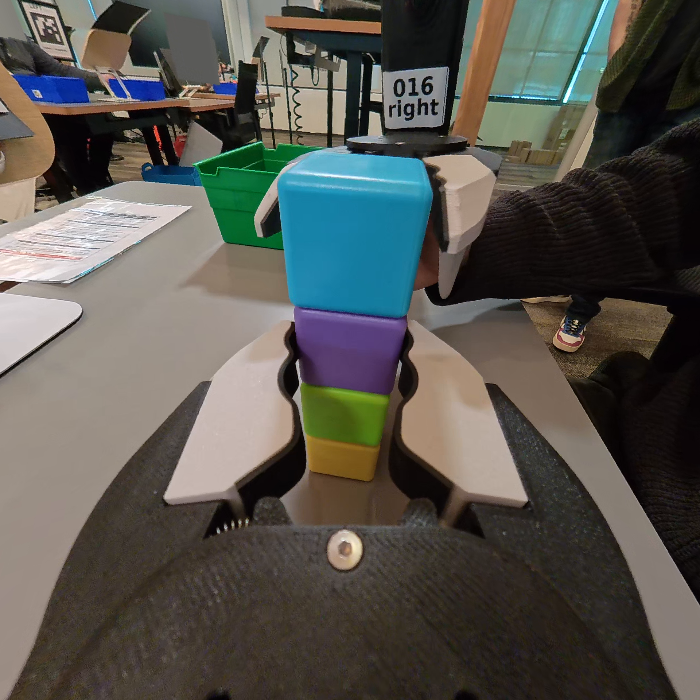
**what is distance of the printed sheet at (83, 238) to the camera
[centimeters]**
The printed sheet at (83, 238) sits about 42.5 centimeters away.

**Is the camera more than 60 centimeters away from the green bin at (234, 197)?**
No.

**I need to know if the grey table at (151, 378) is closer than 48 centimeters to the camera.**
Yes.

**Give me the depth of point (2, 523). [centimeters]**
Looks like 16.0 centimeters.

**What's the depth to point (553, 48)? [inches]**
Maybe 164.4 inches.

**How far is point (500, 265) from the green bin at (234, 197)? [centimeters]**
Close to 33.3 centimeters.

